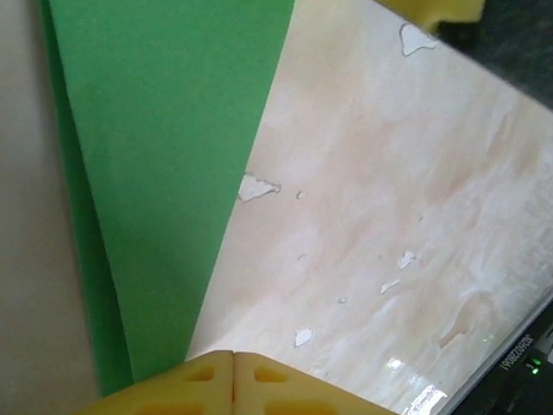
less depth (the spot at pixel <404, 184> vs the spot at pixel <175, 228>):
the spot at pixel <175, 228>
less depth (the spot at pixel <485, 361> vs the spot at pixel <266, 55>):
the spot at pixel <266, 55>
less depth (the spot at pixel <324, 12> vs the spot at pixel <400, 182>):
the spot at pixel <324, 12>
distance from camera to the spot at pixel <7, 350>:
2.6 inches
